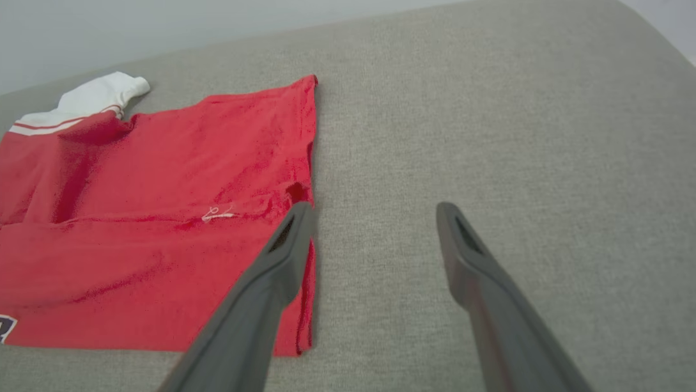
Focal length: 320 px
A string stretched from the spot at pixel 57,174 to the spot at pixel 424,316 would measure 333 millimetres.
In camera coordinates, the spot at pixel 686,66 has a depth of 245 millimetres.
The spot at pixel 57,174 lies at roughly 286 millimetres from the camera.
